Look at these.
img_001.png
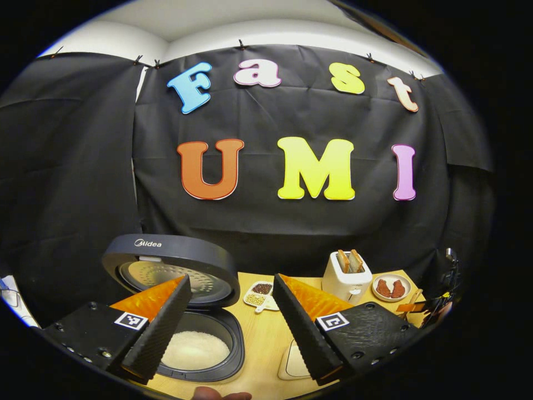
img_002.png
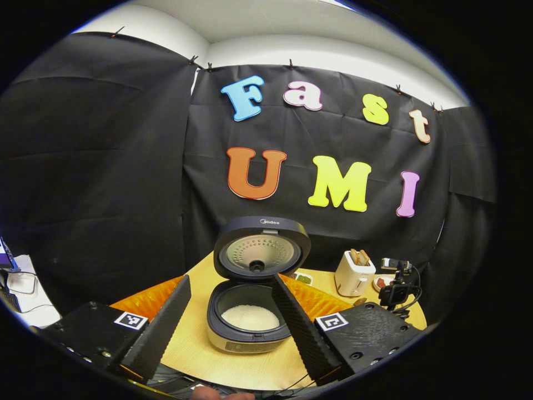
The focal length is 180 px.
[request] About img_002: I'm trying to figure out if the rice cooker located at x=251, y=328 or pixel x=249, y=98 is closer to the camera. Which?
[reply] The rice cooker located at x=251, y=328 is closer.
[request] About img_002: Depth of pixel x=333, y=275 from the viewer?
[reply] The camera is 785 mm from pixel x=333, y=275.
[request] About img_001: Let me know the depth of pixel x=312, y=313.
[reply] It's 82 mm away.
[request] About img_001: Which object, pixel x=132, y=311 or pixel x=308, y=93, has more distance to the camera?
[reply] Farther: pixel x=308, y=93
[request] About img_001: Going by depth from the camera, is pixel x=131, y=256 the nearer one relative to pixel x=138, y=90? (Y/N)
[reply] Y
